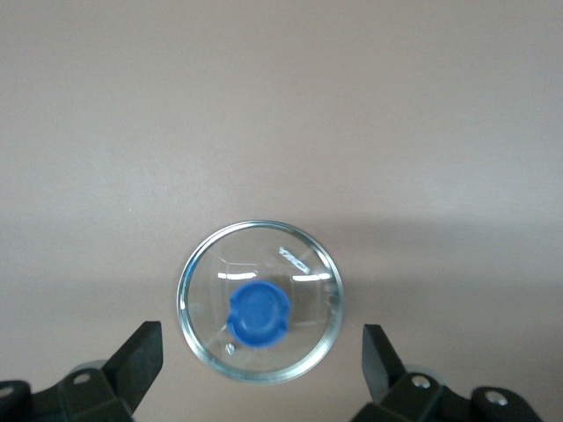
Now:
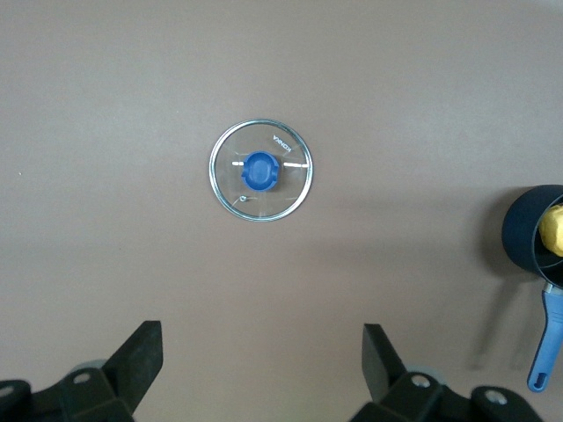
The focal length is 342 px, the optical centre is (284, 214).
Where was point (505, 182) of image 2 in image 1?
out of view
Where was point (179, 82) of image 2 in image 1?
[137, 163]
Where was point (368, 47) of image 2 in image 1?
[424, 113]
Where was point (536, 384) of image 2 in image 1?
out of view
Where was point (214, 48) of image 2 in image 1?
[191, 114]
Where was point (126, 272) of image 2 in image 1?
out of view
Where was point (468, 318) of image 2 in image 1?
out of view
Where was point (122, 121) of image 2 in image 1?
[45, 222]
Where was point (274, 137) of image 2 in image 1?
[283, 250]
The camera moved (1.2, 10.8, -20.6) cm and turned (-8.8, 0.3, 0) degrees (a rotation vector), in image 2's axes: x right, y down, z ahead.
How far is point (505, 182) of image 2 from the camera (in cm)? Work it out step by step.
Match in image 1: out of view, so can't triangulate
Depth ~ 58.9 cm
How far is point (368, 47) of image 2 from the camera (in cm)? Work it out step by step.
Match in image 1: (424, 113)
Lens distortion: small
With the camera's turn undone = (424, 113) rotated by (8.8, -0.3, 0) degrees = (430, 53)
Shift in x = 430 - 368 = 62 px
Pixels from centre = 430 - 284 = 146 px
Depth = (focal length * move right - pixels from centre * move ahead) / shift = (342 * 1.2 - 146 * (-20.6)) / 62 = (410.4 - (-3007.6)) / 62 = 3418 / 62 = 55.1 cm
